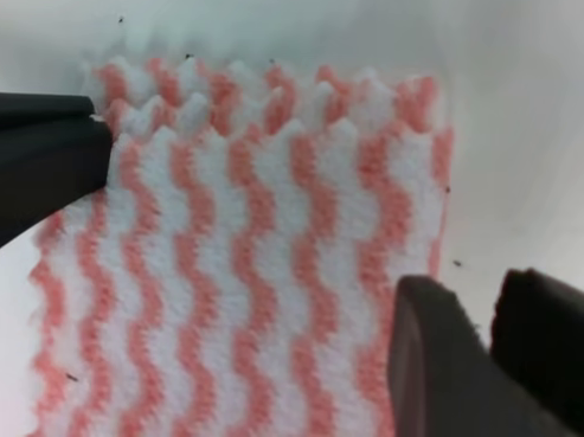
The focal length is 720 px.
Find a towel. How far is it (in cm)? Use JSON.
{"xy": [264, 212], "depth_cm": 14.6}
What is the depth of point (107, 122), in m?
0.164
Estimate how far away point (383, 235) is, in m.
0.139
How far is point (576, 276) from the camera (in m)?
0.148
